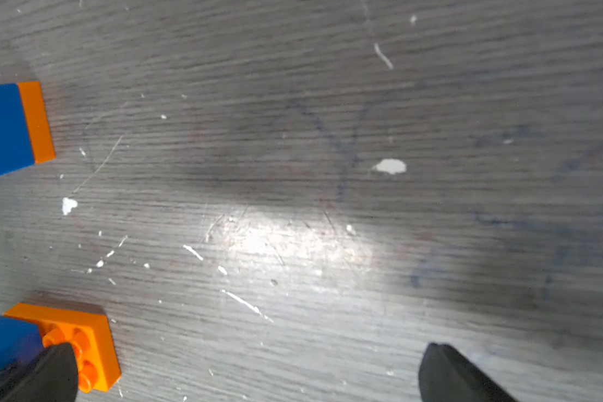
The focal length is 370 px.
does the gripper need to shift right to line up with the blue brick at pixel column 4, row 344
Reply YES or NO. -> NO
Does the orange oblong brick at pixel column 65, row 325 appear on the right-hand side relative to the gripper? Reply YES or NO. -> NO
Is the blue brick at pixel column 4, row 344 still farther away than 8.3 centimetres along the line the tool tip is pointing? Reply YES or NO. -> NO
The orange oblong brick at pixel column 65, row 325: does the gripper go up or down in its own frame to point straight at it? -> down
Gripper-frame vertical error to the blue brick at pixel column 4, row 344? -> 5.6 centimetres down
